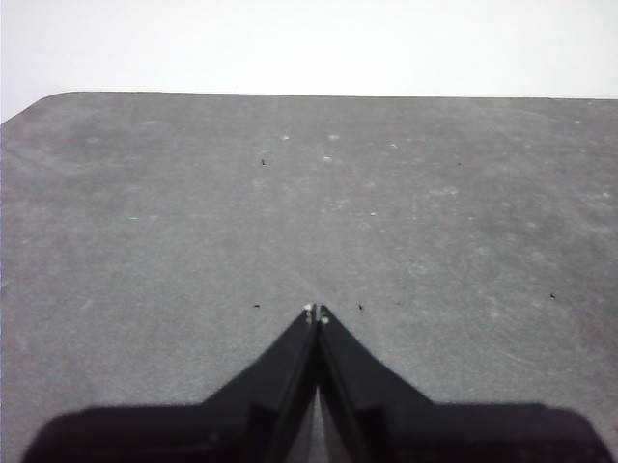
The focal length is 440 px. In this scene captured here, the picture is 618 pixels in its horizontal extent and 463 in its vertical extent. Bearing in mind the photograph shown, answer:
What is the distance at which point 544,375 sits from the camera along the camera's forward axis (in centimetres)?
26.7

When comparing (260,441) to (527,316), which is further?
(527,316)

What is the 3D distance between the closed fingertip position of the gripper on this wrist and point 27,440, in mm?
185

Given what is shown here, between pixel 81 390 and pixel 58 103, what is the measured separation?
0.548 m

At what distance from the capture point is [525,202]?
45.3cm

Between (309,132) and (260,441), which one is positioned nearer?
(260,441)

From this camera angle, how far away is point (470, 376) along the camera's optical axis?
0.263 metres

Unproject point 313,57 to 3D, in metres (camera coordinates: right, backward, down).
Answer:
(-0.005, -0.697, -0.278)

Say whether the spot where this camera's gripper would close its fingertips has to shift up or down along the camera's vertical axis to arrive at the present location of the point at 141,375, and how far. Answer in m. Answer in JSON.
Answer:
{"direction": "down", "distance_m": 0.056}

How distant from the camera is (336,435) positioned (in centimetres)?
9.5

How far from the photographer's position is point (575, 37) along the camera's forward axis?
0.710m

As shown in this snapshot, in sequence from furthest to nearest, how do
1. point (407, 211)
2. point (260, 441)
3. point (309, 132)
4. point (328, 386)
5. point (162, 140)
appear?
point (309, 132) > point (162, 140) > point (407, 211) > point (328, 386) > point (260, 441)

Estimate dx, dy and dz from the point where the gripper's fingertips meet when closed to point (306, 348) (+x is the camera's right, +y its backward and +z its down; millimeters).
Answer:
(-2, 28, 1)

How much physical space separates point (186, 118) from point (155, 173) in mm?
176

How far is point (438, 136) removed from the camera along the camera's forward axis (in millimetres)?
601

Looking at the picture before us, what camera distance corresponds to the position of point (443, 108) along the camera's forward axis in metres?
0.700

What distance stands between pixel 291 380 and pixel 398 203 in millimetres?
369

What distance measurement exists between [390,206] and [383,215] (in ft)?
0.065

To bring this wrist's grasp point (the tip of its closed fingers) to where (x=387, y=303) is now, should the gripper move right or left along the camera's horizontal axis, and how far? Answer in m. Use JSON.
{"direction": "right", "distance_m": 0.051}

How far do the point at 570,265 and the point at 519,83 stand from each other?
0.493 metres

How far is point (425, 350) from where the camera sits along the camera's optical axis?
27.9 cm

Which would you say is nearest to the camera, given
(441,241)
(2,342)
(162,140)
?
(2,342)

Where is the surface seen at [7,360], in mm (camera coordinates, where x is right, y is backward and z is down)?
(-182, -258, 76)

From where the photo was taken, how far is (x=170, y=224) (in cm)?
38.8

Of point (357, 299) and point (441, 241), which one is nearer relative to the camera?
point (357, 299)

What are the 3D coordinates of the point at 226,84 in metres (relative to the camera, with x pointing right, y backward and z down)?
(-0.145, -0.709, -0.239)

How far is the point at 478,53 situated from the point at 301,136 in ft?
1.156
